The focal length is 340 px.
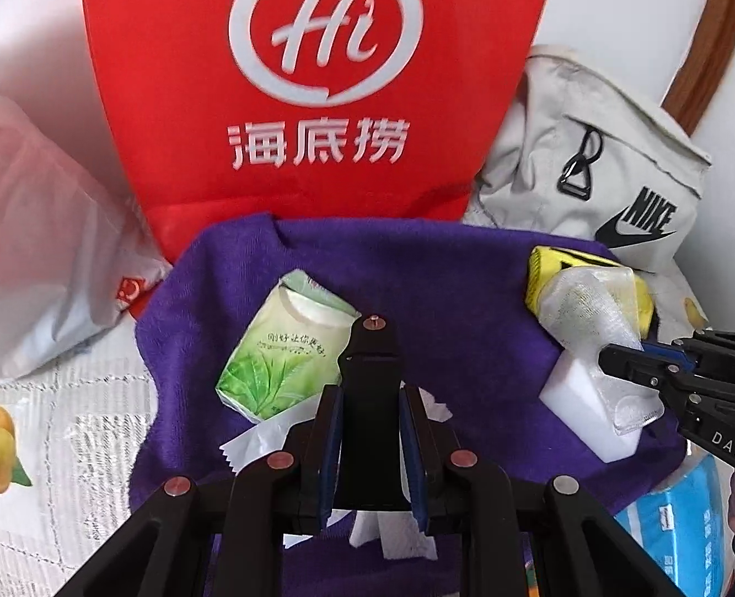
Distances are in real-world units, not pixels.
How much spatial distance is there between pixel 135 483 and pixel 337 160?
0.19m

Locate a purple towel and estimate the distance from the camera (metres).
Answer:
(458, 285), 0.235 metres

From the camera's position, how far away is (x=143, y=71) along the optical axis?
0.10 metres

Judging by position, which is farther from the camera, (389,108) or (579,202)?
(579,202)

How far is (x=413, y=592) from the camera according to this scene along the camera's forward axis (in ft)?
0.33

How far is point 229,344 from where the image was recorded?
172mm

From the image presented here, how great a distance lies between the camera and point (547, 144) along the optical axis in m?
0.23

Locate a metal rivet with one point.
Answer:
(375, 323)

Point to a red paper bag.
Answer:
(320, 64)

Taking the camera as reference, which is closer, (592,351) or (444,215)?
(592,351)

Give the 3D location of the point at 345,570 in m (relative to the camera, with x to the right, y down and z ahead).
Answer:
(-0.010, 0.121, 0.115)

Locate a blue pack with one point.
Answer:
(690,533)

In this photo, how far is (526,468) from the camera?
6.70 inches

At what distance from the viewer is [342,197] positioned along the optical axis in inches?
7.90

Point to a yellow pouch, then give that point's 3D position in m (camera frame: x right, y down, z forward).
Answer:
(541, 268), at (0.129, -0.023, 0.228)

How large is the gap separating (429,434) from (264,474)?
0.04 meters

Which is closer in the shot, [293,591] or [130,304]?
[293,591]

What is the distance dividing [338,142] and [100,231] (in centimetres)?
15.5

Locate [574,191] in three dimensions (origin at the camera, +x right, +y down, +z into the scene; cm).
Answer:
(16.9, -8.9, 23.0)

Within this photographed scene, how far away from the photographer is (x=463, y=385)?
19.5 cm

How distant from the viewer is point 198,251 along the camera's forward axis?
178mm

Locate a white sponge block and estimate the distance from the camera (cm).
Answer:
[585,412], 17.1 cm

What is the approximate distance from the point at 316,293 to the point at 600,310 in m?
0.16
